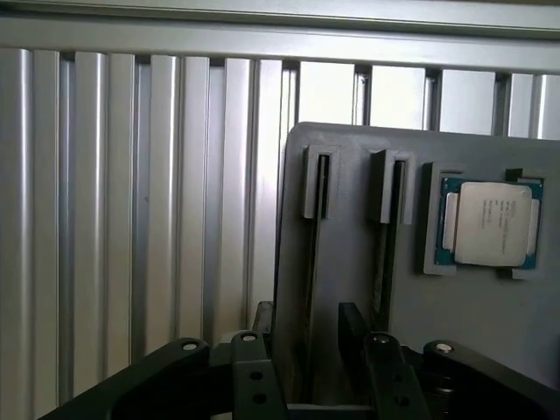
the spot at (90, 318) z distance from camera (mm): 190
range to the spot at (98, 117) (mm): 186
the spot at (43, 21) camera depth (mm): 182
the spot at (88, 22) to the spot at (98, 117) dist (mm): 51
